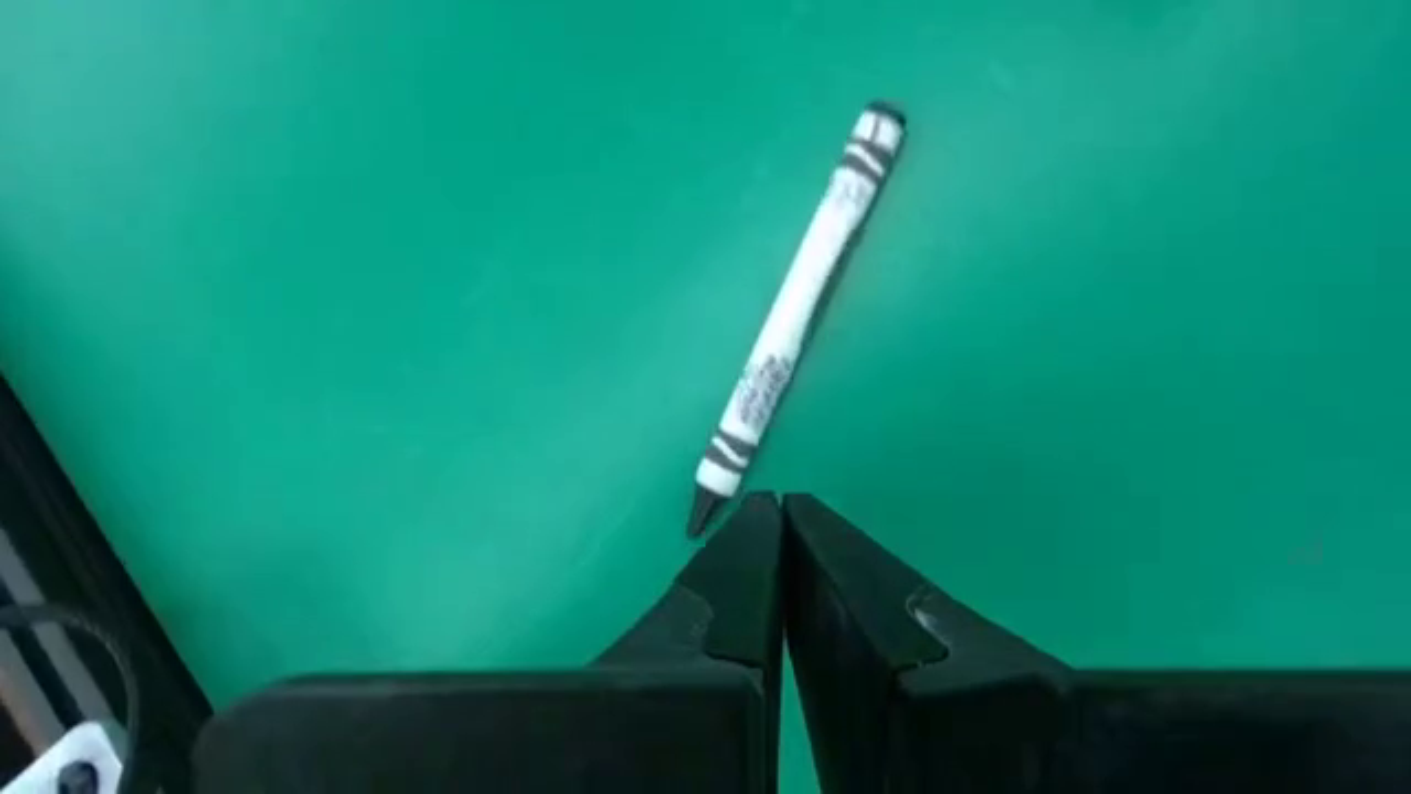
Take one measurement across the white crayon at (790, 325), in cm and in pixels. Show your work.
Real size ≈ 9.3 cm
Edge pixels: (695, 534), (890, 109)
Size in the image = sqrt((890 - 695)^2 + (534 - 109)^2) = 468 px
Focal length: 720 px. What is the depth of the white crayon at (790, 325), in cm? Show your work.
Depth = focal length * real size / size in the image = 720 * 9.3 / 468 = 14.3 cm
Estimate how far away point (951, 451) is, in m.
0.141
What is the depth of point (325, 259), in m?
0.167
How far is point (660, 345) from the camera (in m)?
0.152
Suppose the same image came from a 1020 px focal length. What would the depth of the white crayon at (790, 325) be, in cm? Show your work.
Depth = focal length * real size / size in the image = 1020 * 9.3 / 468 = 20.3 cm
